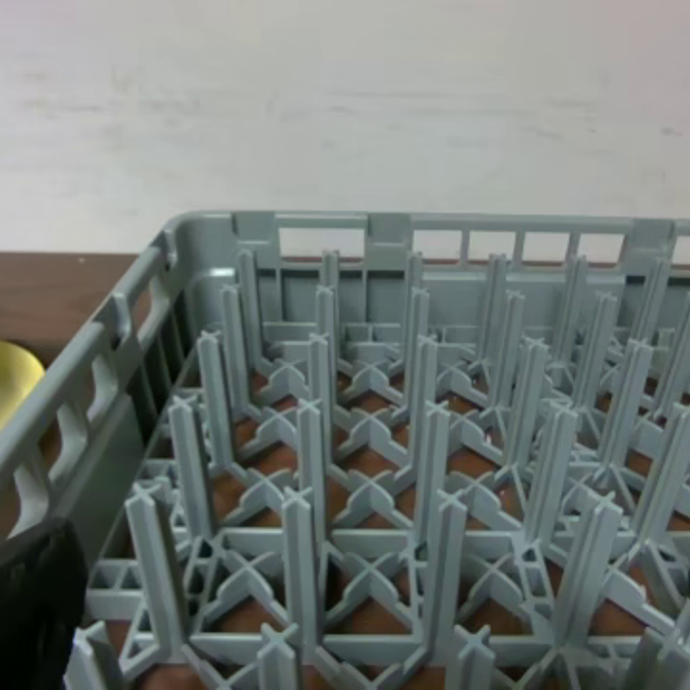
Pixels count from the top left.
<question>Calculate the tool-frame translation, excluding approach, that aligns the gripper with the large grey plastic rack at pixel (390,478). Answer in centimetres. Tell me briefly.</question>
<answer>Shift 0.5 cm right and 12.9 cm down.</answer>
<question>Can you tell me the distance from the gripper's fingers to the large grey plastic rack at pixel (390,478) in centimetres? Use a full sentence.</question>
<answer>Distance from the claw tips to the large grey plastic rack is estimated at 23.4 cm.</answer>
